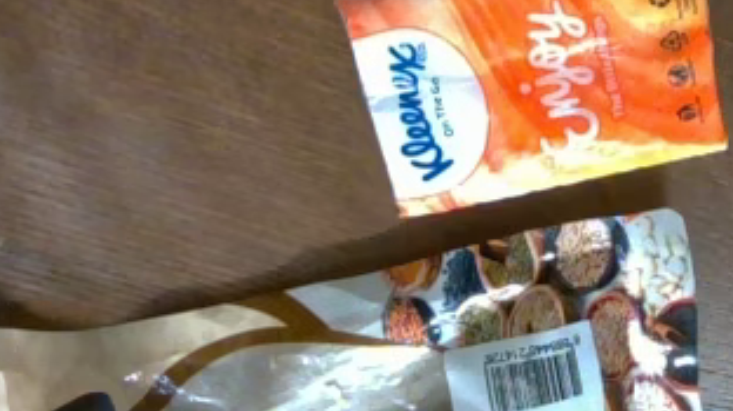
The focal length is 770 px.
Operator: Which is further off, the surface at column 607, row 81 or the surface at column 353, row 228? Answer in a sentence.
Robot: Of the surface at column 607, row 81 and the surface at column 353, row 228, the one farther from the camera is the surface at column 353, row 228.
Operator: Which is further off, the surface at column 252, row 393 or the surface at column 386, row 41? Answer in a sentence.
Robot: Of the surface at column 252, row 393 and the surface at column 386, row 41, the one farther from the camera is the surface at column 252, row 393.
Operator: Estimate the camera's range to the surface at column 182, row 376. Answer in a sentence.
Robot: The depth at the surface at column 182, row 376 is 221 millimeters.
Operator: How far away from the viewer does the surface at column 301, row 304 sit? Answer in a sentence.
Robot: The surface at column 301, row 304 lies at roughly 208 millimeters from the camera.
